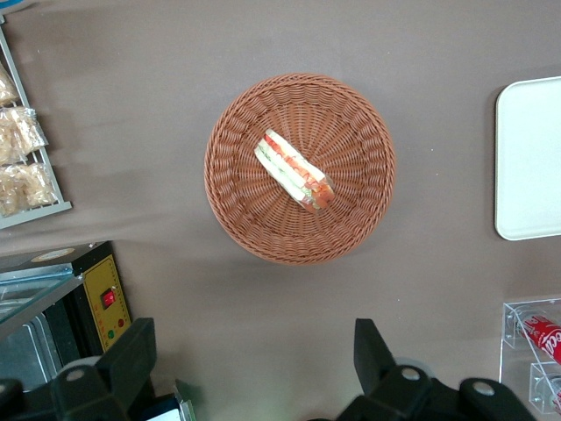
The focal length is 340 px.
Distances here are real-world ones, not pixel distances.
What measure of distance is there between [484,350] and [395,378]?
0.681m

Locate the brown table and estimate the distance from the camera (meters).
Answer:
[263, 44], 0.533 meters

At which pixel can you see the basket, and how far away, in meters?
(237, 210), 0.559 meters

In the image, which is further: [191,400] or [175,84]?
[191,400]

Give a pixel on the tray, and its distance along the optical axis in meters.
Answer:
(530, 158), 0.569 meters

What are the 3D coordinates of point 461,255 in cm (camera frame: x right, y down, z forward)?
(32.1, 7.3, 60.8)

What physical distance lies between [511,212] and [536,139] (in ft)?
0.418

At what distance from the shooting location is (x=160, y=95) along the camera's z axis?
548 millimetres

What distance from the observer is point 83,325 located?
0.490m

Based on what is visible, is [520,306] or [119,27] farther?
[520,306]

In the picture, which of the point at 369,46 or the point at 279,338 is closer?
the point at 369,46

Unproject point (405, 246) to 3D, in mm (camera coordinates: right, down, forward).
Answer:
(218, 55, 603)

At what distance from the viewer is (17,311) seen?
1.245 ft

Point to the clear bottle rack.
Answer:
[535, 338]

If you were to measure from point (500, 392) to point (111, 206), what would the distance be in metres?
0.611

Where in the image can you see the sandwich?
(294, 170)

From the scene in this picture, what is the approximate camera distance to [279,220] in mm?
578

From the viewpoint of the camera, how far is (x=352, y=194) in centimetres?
56.8

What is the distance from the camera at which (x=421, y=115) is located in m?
0.556

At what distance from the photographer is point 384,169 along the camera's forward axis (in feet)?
1.718

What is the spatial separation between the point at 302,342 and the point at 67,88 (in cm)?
59.8

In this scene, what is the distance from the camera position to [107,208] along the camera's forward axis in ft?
1.926
